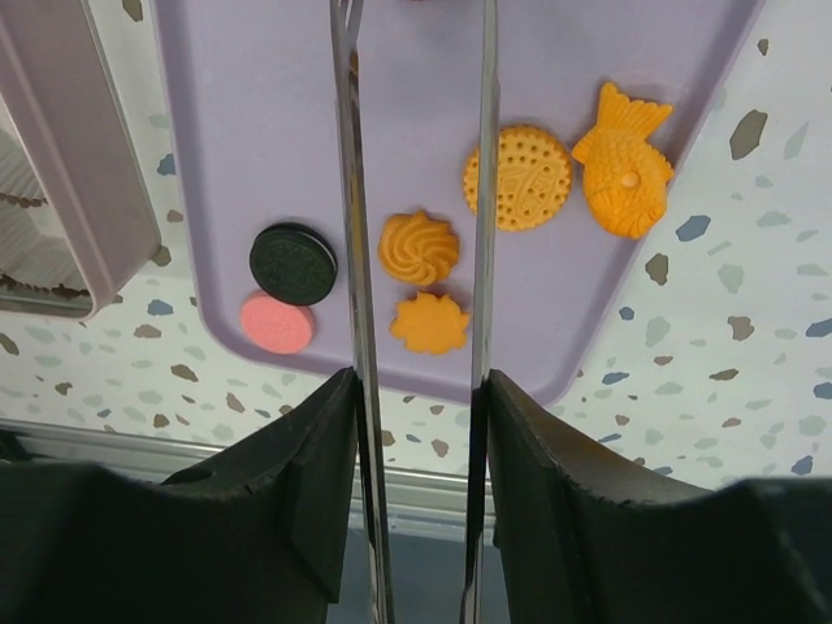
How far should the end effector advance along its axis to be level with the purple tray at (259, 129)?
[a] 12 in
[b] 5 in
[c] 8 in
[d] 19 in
[b] 5 in
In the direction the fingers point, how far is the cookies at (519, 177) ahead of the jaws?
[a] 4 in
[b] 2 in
[a] 4 in
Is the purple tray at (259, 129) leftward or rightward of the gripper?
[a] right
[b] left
[b] left
